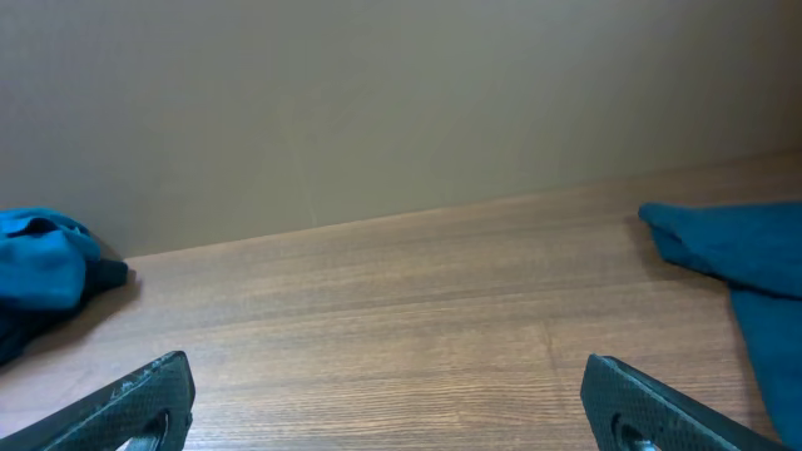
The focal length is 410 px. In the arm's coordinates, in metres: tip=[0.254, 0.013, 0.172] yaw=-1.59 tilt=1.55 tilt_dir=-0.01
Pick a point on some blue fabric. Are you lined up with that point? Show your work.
Blue fabric: pixel (736, 243)
Spot straight below the gripper: below the image
Offset right in the image ≈ 0.269 m
Offset up in the image ≈ 0.242 m
Image right, in the arm's axes = (cos(yaw), sin(yaw)) = (cos(-1.59), sin(-1.59)) = (-0.019, -1.000)
Image up, in the arm's axes = (-sin(yaw), cos(yaw)) = (1.000, -0.019)
Move = offset right × image right + offset up × image up = 0.269 × (-0.019, -1.000) + 0.242 × (1.000, -0.019) = (0.237, -0.274) m
Goal = tip + move = (0.254, 0.013) + (0.237, -0.274) = (0.491, -0.261) m
Distance to move = √(0.237² + (-0.274)²) = 0.362 m
Lined up (within 0.02 m)? 0.362 ≥ 0.02, so no
